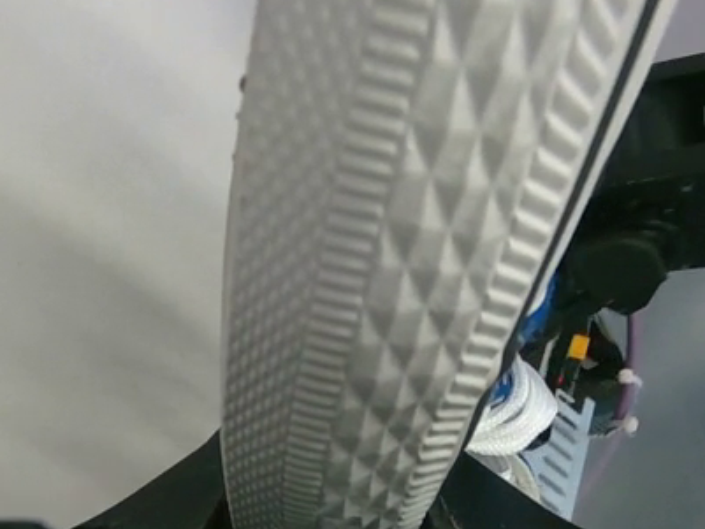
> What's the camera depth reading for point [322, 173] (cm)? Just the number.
5.6
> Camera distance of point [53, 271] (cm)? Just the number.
27.3
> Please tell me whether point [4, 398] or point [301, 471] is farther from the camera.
point [4, 398]
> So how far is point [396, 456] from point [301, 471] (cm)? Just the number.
1.1
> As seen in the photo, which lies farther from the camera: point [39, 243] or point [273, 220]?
point [39, 243]
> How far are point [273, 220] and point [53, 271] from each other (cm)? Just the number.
24.1
